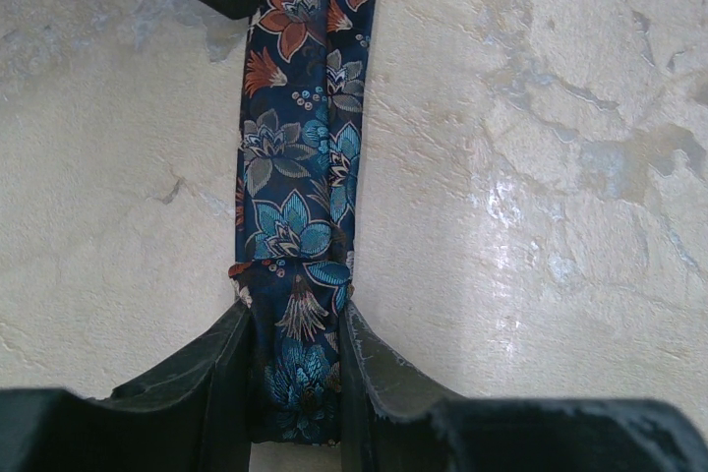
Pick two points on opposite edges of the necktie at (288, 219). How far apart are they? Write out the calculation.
True size ≈ 4.4 cm
Edge pixels: (236, 215), (354, 224)
Size in pixels = √((354 - 236)² + (224 - 215)²) = 118 px
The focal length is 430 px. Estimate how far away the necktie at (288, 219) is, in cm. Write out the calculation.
Distance = focal length × true size / size in pixels = 430 × 4.4 / 118 = 16.0 cm
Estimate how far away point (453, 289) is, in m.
0.155
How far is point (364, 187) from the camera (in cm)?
16.6
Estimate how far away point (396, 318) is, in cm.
15.4
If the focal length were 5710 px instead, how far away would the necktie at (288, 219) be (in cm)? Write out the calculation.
Distance = focal length × true size / size in pixels = 5710 × 4.4 / 118 = 212.9 cm
